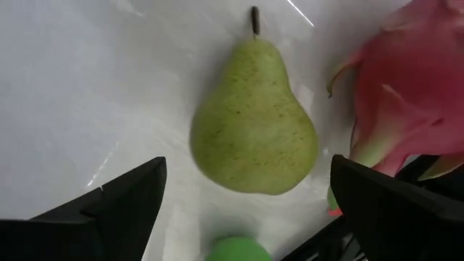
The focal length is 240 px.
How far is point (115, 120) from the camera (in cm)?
18.7
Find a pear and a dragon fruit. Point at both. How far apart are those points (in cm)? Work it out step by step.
Pear: pixel (254, 138), depth ~ 12.4 cm
Dragon fruit: pixel (408, 61), depth ~ 12.4 cm
Gap in the image plane ~ 9.2 cm
Depth gap = 12.4 - 12.4 = 0.0 cm
Distance = sqrt(gap in the image plane**2 + depth gap**2) = sqrt(9.2**2 + 0.0**2) = 9.2 cm
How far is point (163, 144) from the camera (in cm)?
20.1
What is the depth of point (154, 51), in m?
0.16
